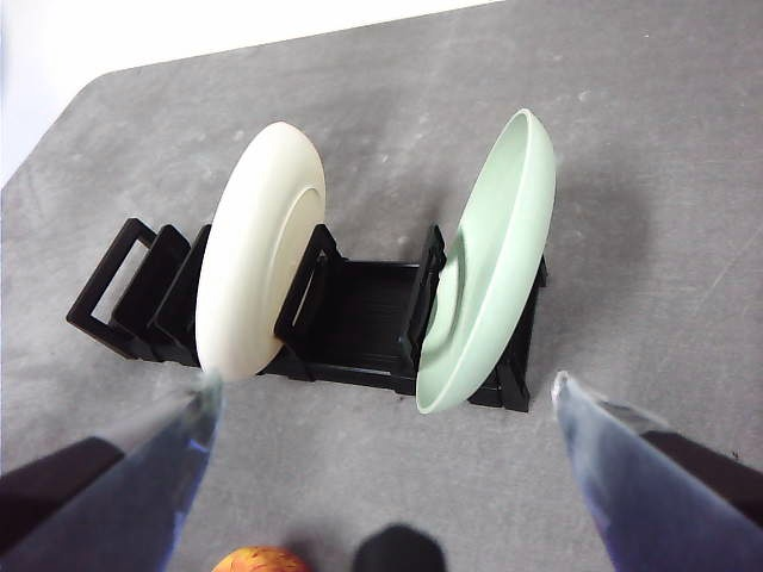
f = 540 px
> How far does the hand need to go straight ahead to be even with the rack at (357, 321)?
~31.0 centimeters.
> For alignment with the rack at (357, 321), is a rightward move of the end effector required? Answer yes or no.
No.
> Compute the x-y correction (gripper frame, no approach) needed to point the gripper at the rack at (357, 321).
2.9 centimeters to the left, 12.7 centimeters down.
